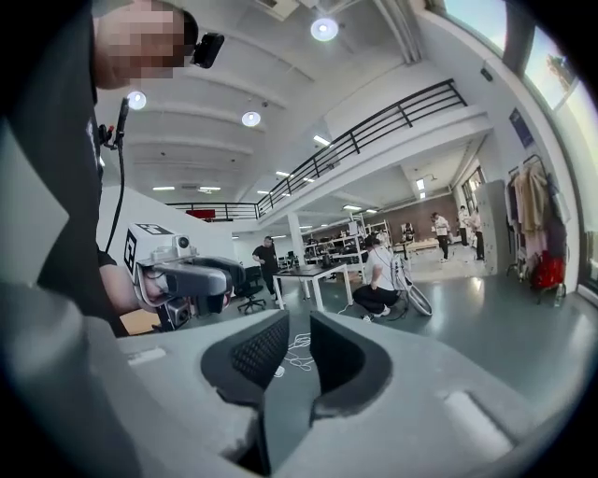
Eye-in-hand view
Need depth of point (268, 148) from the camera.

It's roughly 5027 millimeters from the lens.

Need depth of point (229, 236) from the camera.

It's roughly 4072 millimeters from the lens.

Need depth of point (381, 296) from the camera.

It's roughly 1571 millimeters from the lens.

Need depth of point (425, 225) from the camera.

It's roughly 5081 millimeters from the lens.

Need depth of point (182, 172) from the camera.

It's roughly 5030 millimeters from the lens.

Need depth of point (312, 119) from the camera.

It's roughly 3488 millimeters from the lens.

